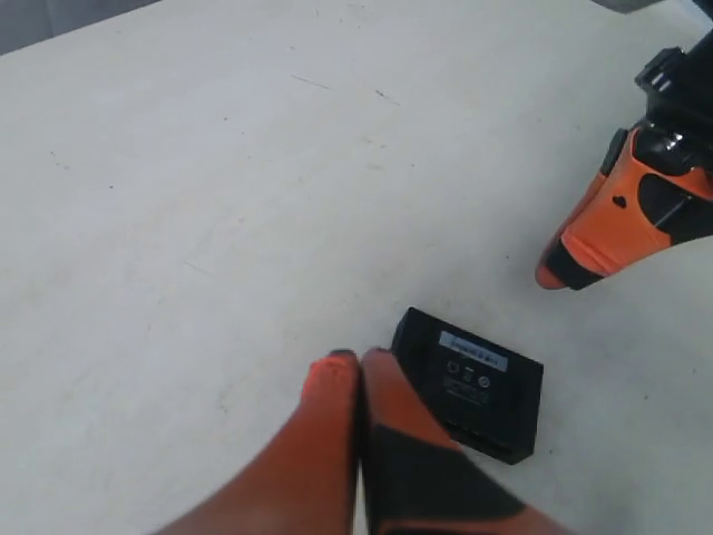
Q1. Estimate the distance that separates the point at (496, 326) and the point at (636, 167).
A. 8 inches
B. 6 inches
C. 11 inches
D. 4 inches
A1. B. 6 inches

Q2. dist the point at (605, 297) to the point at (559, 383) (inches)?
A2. 3 inches.

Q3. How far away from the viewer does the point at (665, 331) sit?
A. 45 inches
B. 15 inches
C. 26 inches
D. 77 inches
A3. B. 15 inches

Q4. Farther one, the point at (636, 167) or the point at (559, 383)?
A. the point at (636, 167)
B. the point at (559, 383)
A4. B. the point at (559, 383)

